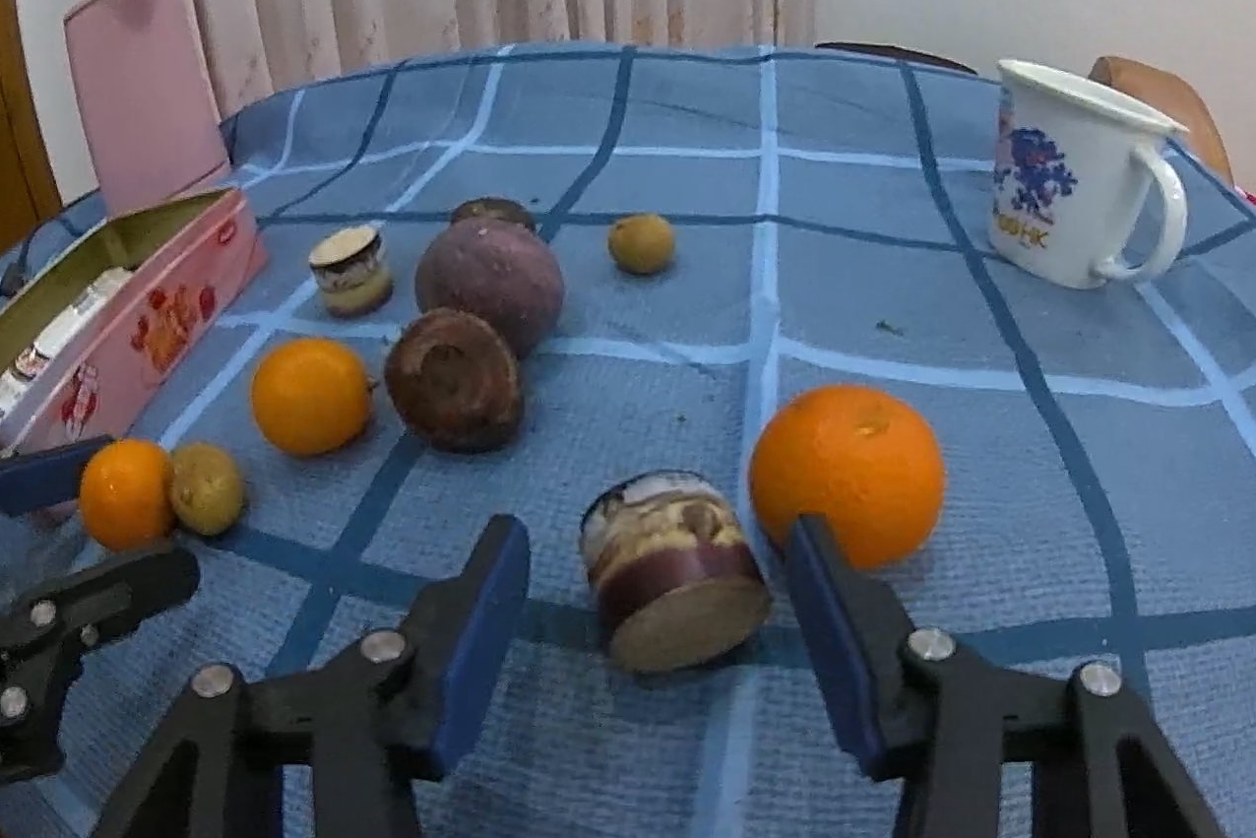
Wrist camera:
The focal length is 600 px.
If you rotated the image a half turn, which side of the small round fruit located at (641,242) would the orange located at (848,477) be on, right or left?
left

If a box is put right beside the white mug located at (1079,187) on its left-hand side in the picture, is it horizontally closer to the small round fruit located at (641,242) than the white mug located at (1079,187) is?
yes

To set a block down between the orange located at (848,477) and the upright cake cup located at (351,269) in the image, which side of the upright cake cup located at (351,269) should it go on, right or left?
right

Going straight to the white mug located at (1079,187) from the small tipped cake cup located at (676,570), does the wrist move toward the image's right or left side?
right

If a flash went off at the camera, which object would its light reach first, the orange located at (848,477) or the white mug located at (1079,187)?
the orange

Suppose you tipped the photo onto its side so its top edge faced right. Which of the orange located at (848,477) or the small round fruit located at (641,242) would sit nearer the right edge?
the small round fruit

